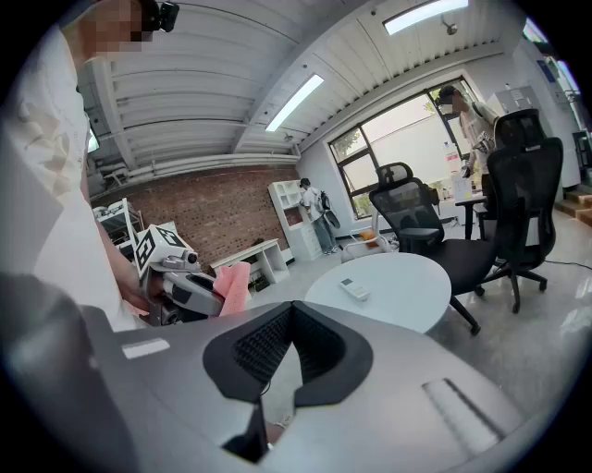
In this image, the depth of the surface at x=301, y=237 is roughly 298 centimeters.
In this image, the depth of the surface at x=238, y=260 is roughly 209 centimeters.
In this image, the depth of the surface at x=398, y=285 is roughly 36 centimeters.
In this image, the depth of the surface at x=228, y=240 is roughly 256 centimeters.
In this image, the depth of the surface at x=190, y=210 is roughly 219 centimeters.
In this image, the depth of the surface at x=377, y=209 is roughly 93 centimeters.
